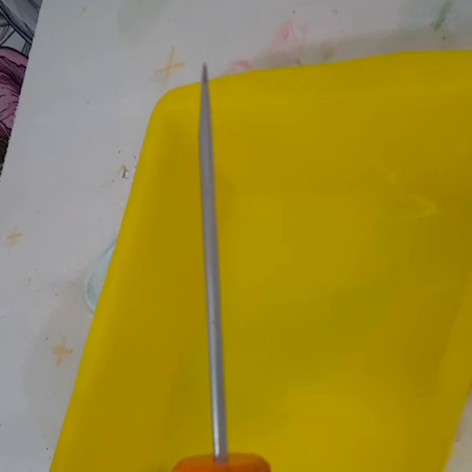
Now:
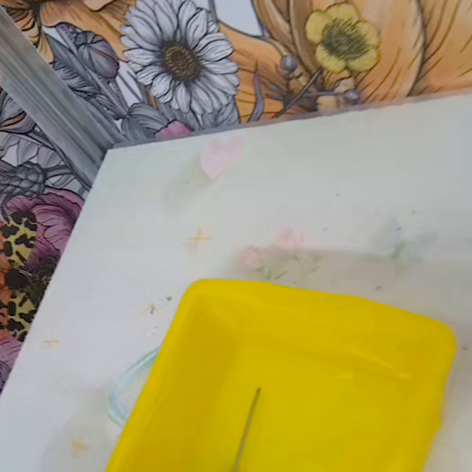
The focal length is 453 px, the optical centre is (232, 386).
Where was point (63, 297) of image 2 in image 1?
[19, 179]
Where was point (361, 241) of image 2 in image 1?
[388, 15]
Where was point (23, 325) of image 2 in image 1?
out of view
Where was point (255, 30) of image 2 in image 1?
out of view
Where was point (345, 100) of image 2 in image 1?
out of view
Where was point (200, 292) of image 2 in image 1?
[172, 109]
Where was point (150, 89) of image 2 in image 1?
out of view
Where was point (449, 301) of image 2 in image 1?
out of view
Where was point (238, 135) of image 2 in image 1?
out of view
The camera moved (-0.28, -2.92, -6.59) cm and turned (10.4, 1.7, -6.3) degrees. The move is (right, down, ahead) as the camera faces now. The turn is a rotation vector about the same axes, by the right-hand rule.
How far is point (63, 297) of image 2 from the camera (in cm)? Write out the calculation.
In image 1: (19, 179)
Lens distortion: small, but non-square pixels can throw off triangulation
Depth by eye ≈ 51.6 cm
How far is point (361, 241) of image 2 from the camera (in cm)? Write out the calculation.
In image 1: (388, 15)
Lens distortion: small, but non-square pixels can throw off triangulation
Depth by eye ≈ 34.9 cm
